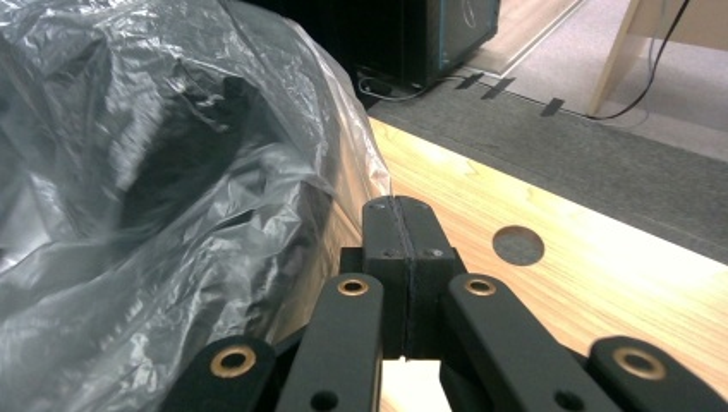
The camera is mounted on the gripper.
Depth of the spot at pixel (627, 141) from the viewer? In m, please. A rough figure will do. 1.36 m.
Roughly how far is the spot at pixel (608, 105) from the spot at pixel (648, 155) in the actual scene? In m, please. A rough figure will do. 0.31 m.
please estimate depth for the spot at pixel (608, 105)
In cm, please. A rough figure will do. 151 cm.
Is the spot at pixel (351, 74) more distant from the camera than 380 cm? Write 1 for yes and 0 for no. 0
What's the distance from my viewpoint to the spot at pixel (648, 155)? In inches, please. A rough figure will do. 51 in.
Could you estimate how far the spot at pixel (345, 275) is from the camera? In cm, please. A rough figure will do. 8 cm.
